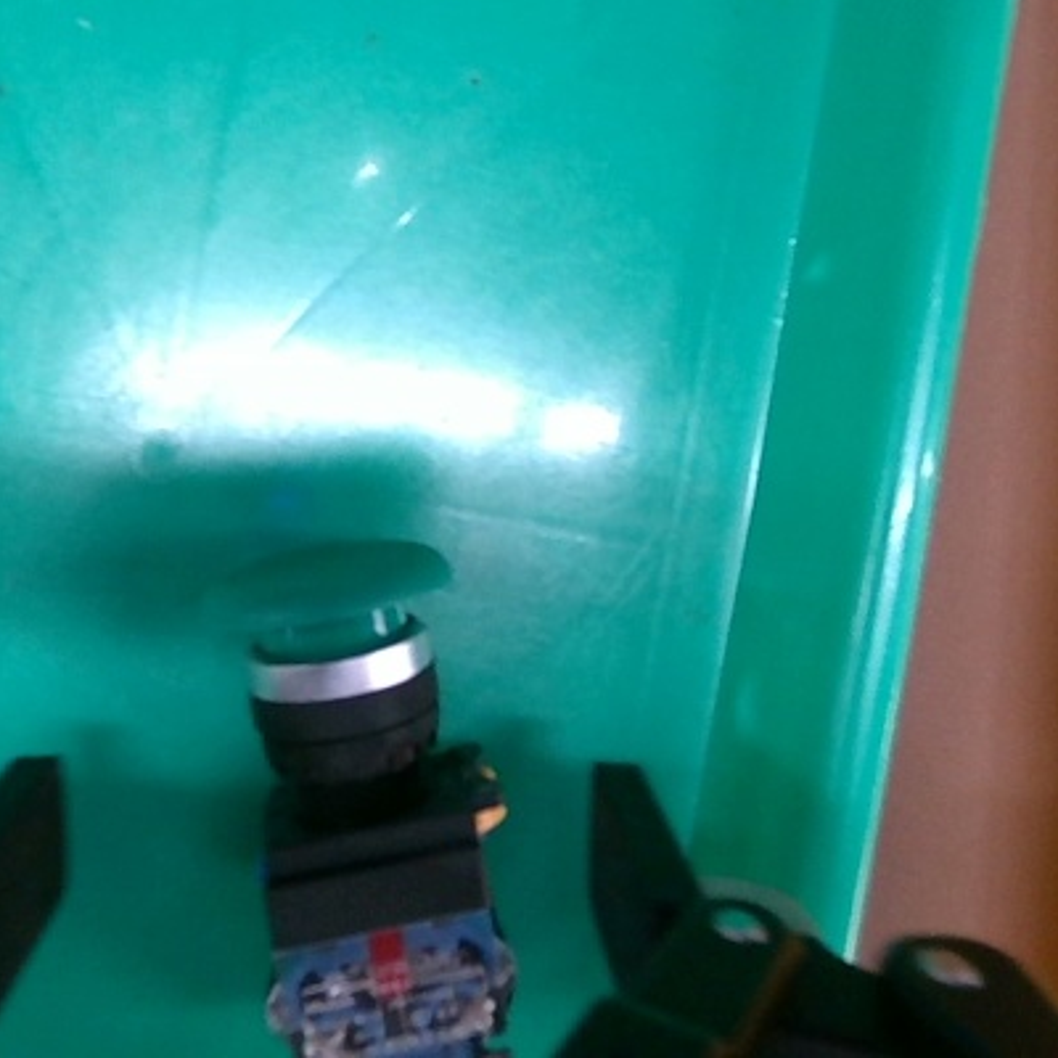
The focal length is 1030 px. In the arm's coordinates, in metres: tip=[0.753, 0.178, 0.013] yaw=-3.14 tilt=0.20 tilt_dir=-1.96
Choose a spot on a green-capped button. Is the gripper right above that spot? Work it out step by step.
Green-capped button: at (342, 702)
Spot straight below the gripper: (336, 800)
Gap right in the picture ≈ 0.001 m
Gap up in the picture ≈ 0.019 m
Picture right, in the arm's axes = (cos(yaw), sin(yaw)) = (cos(-3.14), sin(-3.14)) = (-1.000, -0.002)
Picture up, in the arm's axes = (-sin(yaw), cos(yaw)) = (0.002, -1.000)
Move = gap right × picture right + gap up × picture up = 0.001 × (-1.000, -0.002) + 0.019 × (0.002, -1.000) = (-0.001, -0.019) m
Target = tip + move = (0.753, 0.178) + (-0.001, -0.019) = (0.752, 0.159) m
Distance to move = √((-0.001)² + (-0.019)²) = 0.019 m
Lined up (within 0.02 m)? 0.019 < 0.02, so yes
